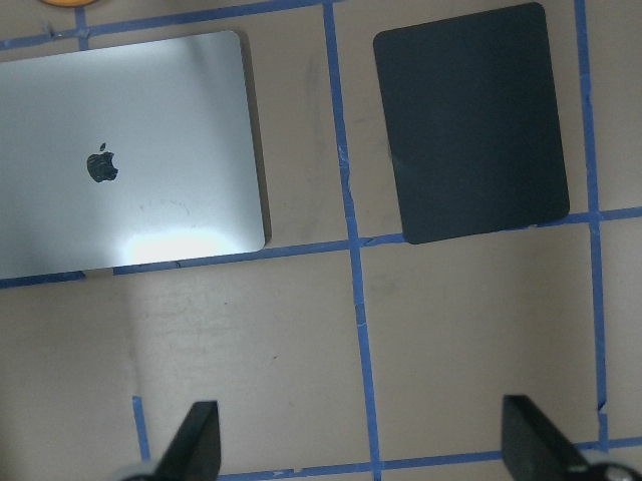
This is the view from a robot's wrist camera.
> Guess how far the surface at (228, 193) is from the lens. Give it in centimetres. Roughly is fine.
Depth: 46 cm.
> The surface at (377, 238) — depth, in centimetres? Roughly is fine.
Somewhere near 47 cm.
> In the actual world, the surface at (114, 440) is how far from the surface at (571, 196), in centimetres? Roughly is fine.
About 54 cm.
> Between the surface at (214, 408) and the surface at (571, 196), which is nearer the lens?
The surface at (214, 408) is closer to the camera.
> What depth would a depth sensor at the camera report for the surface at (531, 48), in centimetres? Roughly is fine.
It's about 44 cm away.
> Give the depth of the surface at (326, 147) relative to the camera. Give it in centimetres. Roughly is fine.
The camera is 46 cm from the surface at (326, 147).
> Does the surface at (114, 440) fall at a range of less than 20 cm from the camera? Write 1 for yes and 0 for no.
0
